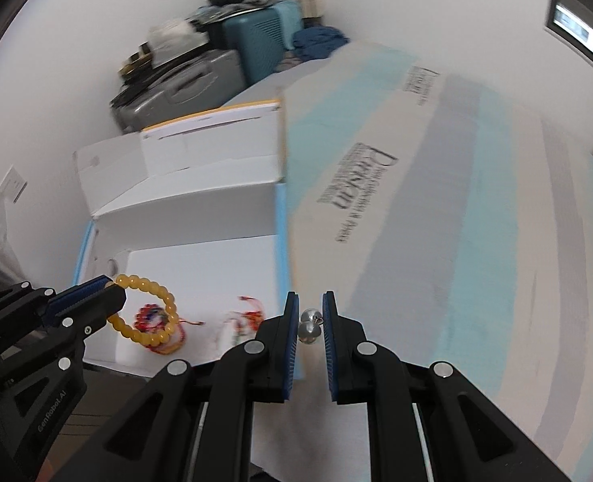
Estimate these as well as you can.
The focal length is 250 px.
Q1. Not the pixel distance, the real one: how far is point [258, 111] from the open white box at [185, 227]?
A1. 10.9 inches

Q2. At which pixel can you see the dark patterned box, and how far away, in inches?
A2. can't see any dark patterned box

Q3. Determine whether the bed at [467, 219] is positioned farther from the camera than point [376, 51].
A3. no

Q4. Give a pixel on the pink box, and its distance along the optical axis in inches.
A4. not in frame

